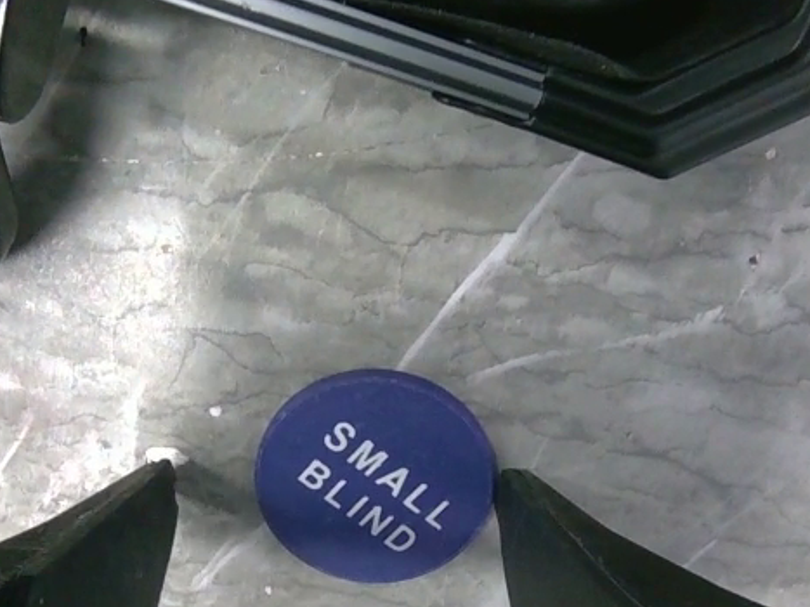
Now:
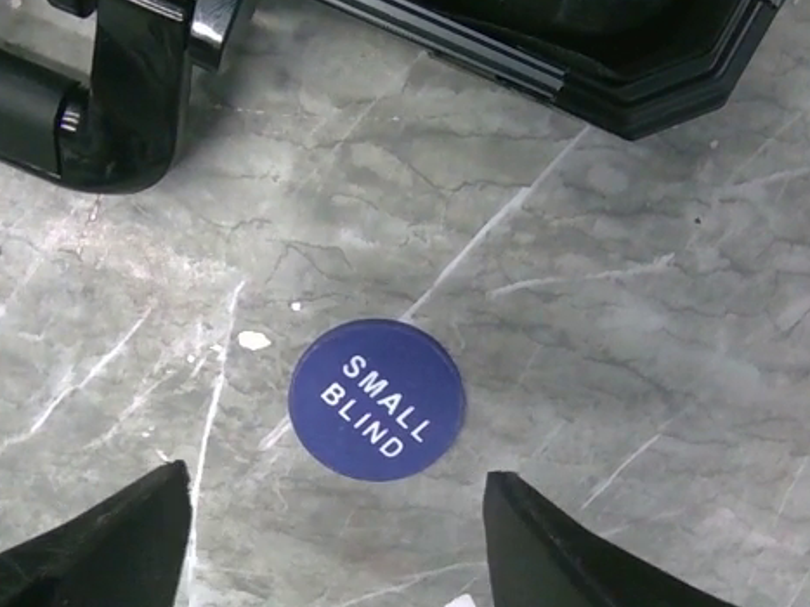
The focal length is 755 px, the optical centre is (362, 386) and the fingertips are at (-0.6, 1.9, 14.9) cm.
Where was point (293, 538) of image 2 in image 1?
out of view
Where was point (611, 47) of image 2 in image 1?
[618, 27]
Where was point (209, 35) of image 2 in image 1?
out of view
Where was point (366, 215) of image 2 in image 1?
[294, 288]
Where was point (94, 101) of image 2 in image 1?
out of view
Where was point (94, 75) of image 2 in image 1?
out of view
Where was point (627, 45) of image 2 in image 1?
[644, 22]
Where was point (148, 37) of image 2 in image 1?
out of view
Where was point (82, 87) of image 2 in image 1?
out of view
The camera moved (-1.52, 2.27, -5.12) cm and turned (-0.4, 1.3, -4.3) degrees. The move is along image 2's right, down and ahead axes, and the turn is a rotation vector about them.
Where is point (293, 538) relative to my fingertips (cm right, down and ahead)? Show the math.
Match in image 1: out of view, so can't triangulate
Depth ≈ 23.0 cm
Right of the camera = (x - centre x) × depth / focal length = (293 - 362) × 23.0 / 755 = -2.1 cm
Down from the camera = (y - centre y) × depth / focal length = (538 - 386) × 23.0 / 755 = 4.6 cm
Offset = (right, down, depth) - fingertips = (-2.1, 4.6, 23.0) - (-0.6, 1.9, 14.9) = (-1.5, 2.7, 8.1) cm
Is that point where the fingertips would close? no
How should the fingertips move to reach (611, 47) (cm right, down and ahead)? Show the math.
Match in image 1: (618, 27)
Lens distortion: small
Corrected for the turn = (618, 27) rotated by (0.4, -1.3, 4.3) degrees = (626, 43)
Parallax in x = 626 - 611 = 15 px
Pixels from centre = 626 - 362 = 264 px
Depth = (focal length × move right - pixels from centre × move ahead) / parallax = (755 × (-1.52) - 264 × (-5.12)) / 15 = (-1147.6 - (-1351.68)) / 15 = 204.08 / 15 = 13.6 cm
Right of the camera = (x - centre x) × depth / focal length = (611 - 362) × 13.6 / 755 = 4.5 cm
Down from the camera = (y - centre y) × depth / focal length = (47 - 386) × 13.6 / 755 = -6.1 cm
Offset = (right, down, depth) - fingertips = (4.5, -6.1, 13.6) - (-0.6, 1.9, 14.9) = (5.1, -8.0, -1.3) cm
Is that point where the fingertips would close? no
